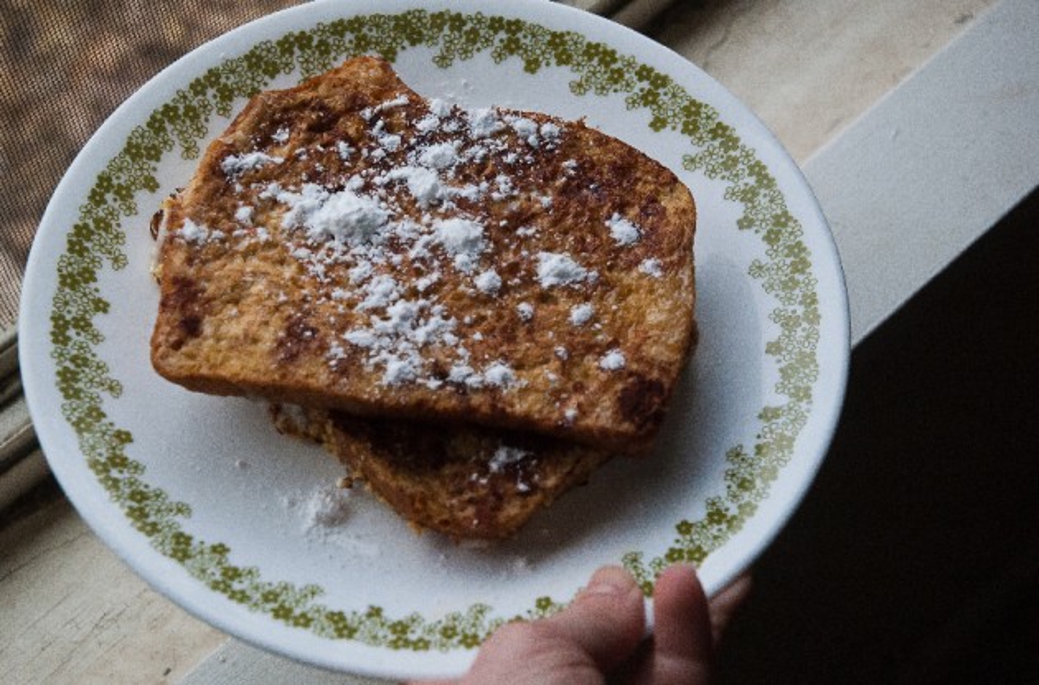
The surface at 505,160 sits 44.5 centimetres from the camera.
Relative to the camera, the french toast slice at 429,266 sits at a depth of 42.9 centimetres.
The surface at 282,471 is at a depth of 42.8 centimetres.
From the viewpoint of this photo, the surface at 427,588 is 41.4 centimetres away.
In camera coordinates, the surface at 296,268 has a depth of 43.1 centimetres.
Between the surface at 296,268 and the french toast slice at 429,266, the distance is 3.4 centimetres.
